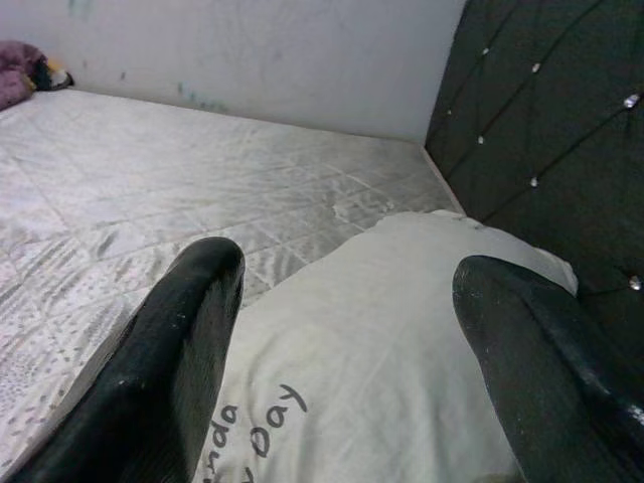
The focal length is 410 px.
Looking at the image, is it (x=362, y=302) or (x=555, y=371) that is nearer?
(x=555, y=371)

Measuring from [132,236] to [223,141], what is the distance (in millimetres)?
526

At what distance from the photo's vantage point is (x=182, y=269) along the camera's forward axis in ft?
0.272

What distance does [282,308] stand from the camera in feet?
1.377

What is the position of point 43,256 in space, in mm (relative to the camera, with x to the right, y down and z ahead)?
(-435, 25, 636)

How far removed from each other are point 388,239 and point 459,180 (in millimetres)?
586

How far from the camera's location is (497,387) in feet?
0.282

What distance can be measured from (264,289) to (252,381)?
312 mm

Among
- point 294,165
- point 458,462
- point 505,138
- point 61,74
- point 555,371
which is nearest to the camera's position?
point 555,371

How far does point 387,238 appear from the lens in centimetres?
55.6

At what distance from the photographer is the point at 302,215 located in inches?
34.34

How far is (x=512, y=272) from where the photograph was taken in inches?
3.38

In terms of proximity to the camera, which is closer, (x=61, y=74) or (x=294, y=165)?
(x=294, y=165)

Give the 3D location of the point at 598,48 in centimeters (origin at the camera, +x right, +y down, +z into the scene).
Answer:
(41.5, -28.9, 62.1)

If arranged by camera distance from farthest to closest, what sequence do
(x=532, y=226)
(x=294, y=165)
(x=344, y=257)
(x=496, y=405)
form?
(x=294, y=165), (x=532, y=226), (x=344, y=257), (x=496, y=405)

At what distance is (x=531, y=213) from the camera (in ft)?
2.399

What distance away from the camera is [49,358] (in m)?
0.485

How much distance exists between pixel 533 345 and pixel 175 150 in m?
1.092

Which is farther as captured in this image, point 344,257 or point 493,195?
point 493,195

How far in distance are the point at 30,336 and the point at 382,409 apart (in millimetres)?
449

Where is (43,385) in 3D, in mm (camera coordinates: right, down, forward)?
(-311, 162, 455)

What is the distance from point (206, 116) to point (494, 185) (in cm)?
90.2

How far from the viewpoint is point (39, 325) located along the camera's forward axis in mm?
524
